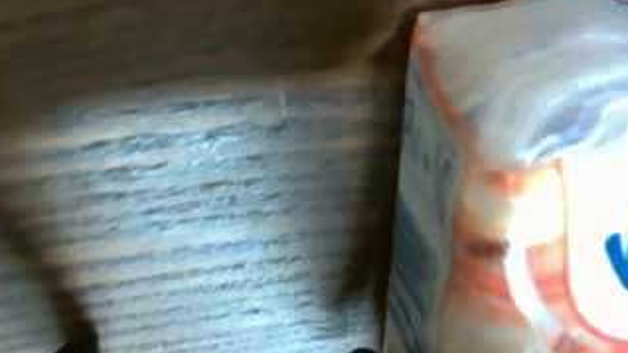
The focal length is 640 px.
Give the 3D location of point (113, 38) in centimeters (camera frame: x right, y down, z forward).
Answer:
(-2.0, -1.4, 6.0)

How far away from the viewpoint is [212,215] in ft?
0.261

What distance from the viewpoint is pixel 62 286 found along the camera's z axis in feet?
0.273

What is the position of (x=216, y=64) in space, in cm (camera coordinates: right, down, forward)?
(-1.0, -1.2, 6.5)

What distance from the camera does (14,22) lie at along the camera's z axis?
5.7 centimetres

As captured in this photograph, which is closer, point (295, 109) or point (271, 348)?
point (295, 109)

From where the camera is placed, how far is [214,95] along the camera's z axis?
68 millimetres

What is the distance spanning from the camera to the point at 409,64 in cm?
6.9

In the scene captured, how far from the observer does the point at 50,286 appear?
83mm

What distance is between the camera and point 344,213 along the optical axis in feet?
0.277

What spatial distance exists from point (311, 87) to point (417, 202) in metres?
0.018

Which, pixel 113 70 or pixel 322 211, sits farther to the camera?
pixel 322 211

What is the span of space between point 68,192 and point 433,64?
0.043 metres

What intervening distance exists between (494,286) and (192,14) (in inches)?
1.57

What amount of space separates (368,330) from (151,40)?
2.43 inches

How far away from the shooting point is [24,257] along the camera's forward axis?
7.8 centimetres

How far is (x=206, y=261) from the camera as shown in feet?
0.280

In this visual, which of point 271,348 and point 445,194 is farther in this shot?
point 271,348

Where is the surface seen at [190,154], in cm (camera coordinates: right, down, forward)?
(-1.4, -0.2, 7.2)

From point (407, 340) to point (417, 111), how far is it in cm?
3.4
